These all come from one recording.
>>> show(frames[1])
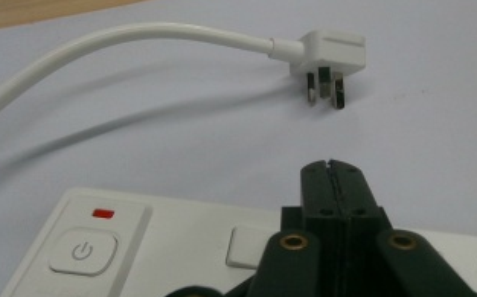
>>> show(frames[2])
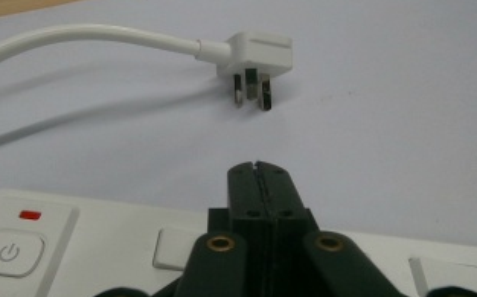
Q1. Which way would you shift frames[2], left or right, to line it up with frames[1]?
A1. right

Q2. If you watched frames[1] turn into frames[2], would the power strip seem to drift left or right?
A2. left

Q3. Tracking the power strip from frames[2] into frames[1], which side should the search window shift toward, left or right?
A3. right

